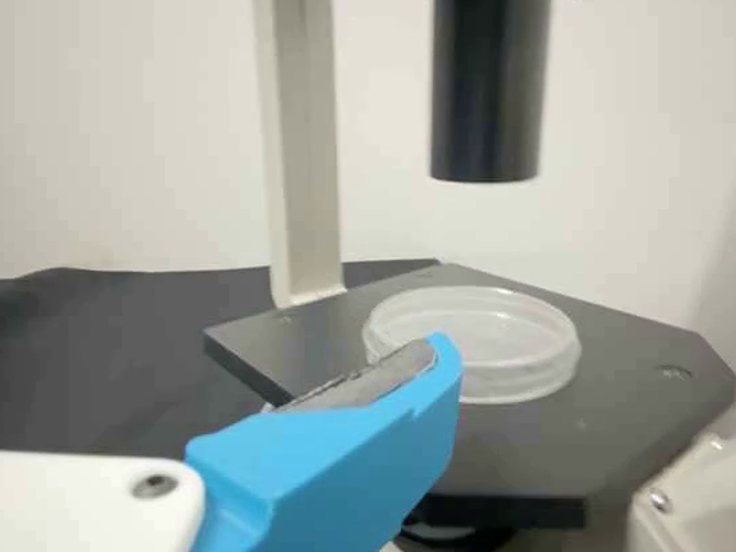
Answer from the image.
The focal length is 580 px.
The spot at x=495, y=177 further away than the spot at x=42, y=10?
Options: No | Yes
No
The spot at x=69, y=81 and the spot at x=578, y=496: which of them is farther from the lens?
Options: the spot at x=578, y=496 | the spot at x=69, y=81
the spot at x=69, y=81
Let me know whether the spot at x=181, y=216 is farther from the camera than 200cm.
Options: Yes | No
No
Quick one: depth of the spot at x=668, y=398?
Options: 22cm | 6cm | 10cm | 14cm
22cm
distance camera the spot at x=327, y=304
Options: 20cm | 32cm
32cm
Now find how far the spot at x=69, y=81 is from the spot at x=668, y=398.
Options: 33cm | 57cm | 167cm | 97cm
97cm
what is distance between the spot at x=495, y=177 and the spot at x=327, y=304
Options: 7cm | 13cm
13cm
